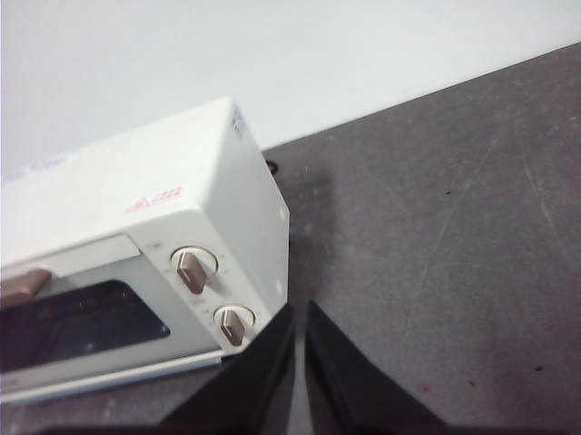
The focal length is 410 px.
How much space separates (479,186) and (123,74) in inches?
23.23

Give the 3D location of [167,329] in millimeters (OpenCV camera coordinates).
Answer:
(-120, 105, 379)

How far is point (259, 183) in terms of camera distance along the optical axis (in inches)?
17.26

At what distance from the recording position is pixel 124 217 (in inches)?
12.11

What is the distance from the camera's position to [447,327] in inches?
14.78

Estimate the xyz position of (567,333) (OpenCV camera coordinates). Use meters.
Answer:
(0.220, 0.096, 0.334)

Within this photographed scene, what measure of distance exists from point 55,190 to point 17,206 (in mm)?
44

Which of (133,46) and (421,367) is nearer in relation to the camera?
(421,367)

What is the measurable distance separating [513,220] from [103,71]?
66.4cm

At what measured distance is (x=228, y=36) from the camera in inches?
26.01

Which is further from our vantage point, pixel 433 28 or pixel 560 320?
pixel 433 28

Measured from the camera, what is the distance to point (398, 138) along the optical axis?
25.50 inches

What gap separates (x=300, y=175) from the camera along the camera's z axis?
663 millimetres

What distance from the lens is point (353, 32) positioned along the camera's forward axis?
658 millimetres

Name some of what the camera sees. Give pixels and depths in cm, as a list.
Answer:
- oven (136, 263): 32.3 cm

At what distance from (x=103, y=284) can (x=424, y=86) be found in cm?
60.6

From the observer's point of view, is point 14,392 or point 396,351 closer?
point 396,351

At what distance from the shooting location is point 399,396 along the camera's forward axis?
0.073 metres
